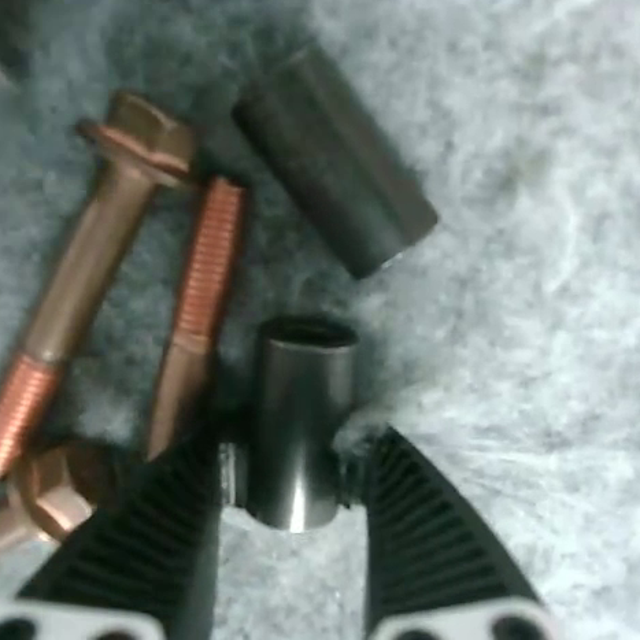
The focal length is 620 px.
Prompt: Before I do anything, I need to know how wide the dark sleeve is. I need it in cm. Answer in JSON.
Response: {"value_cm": 1.7}

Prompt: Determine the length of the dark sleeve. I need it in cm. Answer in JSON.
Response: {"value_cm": 3.8}

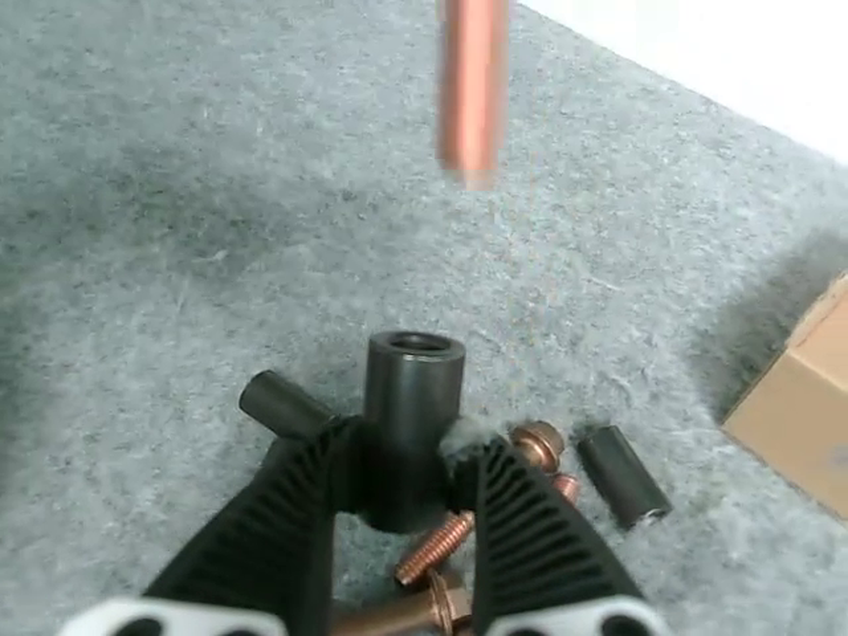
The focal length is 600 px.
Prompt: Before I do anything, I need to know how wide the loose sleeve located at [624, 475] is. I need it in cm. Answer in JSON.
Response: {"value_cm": 1.9}

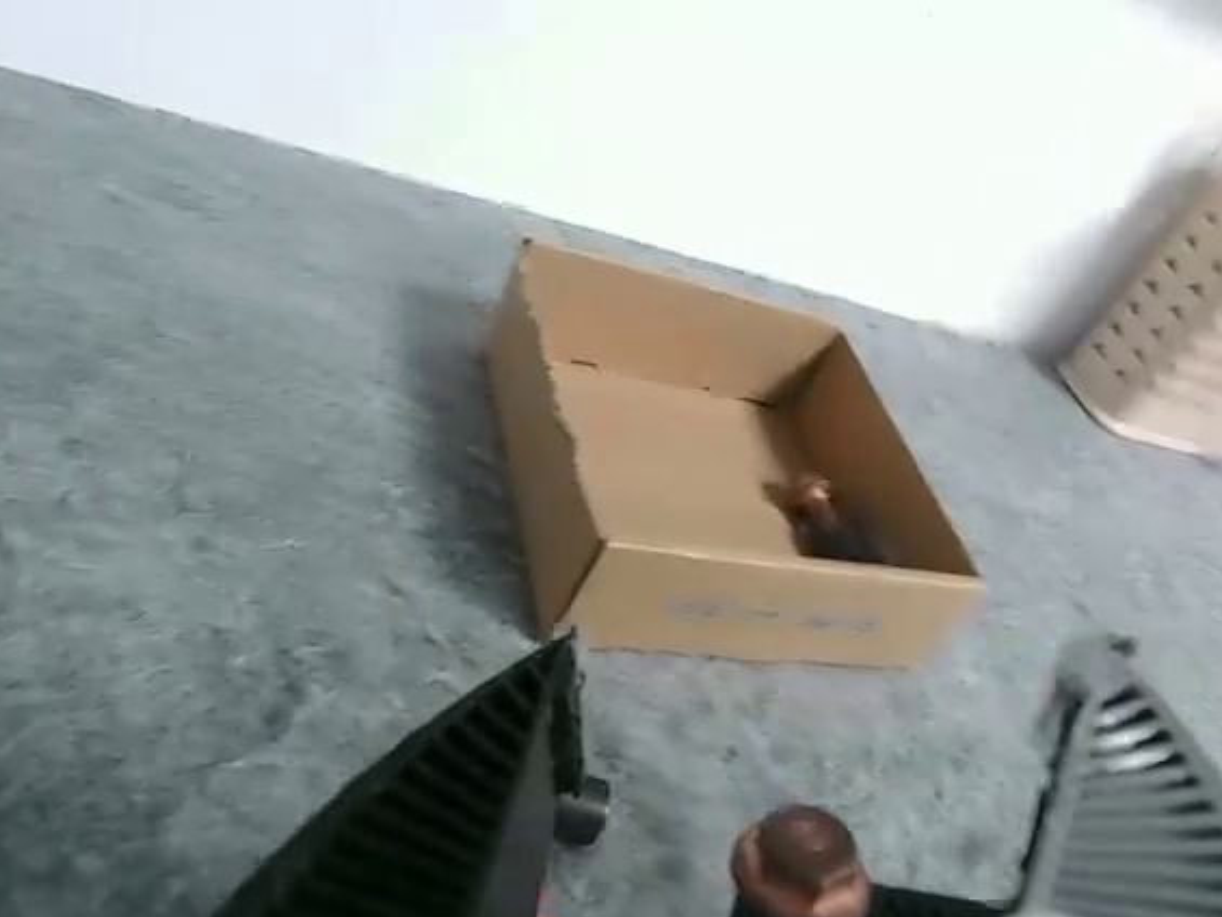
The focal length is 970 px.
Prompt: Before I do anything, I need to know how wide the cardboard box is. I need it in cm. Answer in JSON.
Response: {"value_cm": 16.5}

